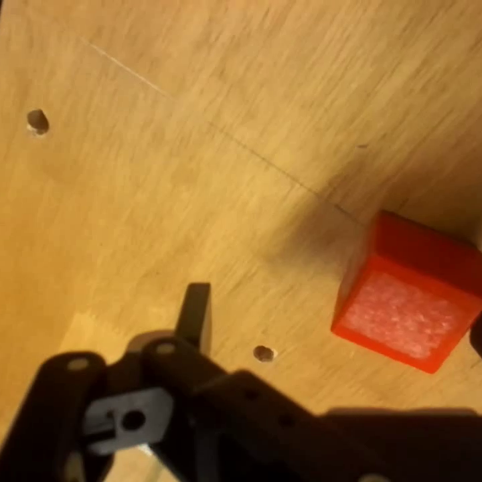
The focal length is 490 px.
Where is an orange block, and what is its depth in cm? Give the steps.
Position in the image: (414, 290)
Edges: (388, 356), (439, 232)
Size in the image = √((439 - 388)² + (356 - 232)²) = 134 px
True size ≈ 4.4 cm
Depth = focal length × true size / size in the image = 490 × 4.4 / 134 = 16.1 cm
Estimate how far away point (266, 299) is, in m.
0.204
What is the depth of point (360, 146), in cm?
15.9
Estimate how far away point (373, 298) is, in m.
0.153
